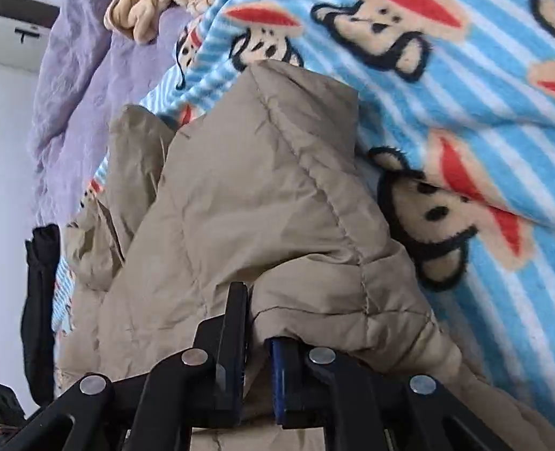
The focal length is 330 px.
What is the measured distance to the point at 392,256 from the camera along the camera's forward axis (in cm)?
10.6

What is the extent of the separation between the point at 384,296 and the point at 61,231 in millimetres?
749

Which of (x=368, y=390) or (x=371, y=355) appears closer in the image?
(x=368, y=390)

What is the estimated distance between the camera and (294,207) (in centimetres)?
11.6

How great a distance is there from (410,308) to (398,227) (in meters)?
0.058

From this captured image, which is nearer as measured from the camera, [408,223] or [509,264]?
[509,264]

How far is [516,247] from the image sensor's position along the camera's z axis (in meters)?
0.109

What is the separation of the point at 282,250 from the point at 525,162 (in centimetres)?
9.8

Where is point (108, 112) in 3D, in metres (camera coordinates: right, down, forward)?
(-0.290, -0.194, 0.490)

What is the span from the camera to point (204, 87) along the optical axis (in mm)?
263

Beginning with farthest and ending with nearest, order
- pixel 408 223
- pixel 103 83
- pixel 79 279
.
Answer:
pixel 103 83 → pixel 79 279 → pixel 408 223

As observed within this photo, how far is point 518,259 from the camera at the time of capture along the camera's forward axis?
10.8 centimetres

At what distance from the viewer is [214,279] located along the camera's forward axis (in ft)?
0.459

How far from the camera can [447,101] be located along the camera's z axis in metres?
0.115

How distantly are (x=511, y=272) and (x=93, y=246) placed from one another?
1.189 ft

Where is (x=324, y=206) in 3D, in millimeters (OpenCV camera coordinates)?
(16, -7, 114)

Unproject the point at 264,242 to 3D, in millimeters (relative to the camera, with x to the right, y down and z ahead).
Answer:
(-5, 6, 120)

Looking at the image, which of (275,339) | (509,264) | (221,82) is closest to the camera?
(275,339)

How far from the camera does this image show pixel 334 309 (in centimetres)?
9.6

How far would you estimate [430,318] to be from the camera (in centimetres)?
9.9

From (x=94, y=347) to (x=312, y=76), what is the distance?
1.198ft

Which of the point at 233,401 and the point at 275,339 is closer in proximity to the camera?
the point at 233,401

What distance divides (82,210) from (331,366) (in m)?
0.404
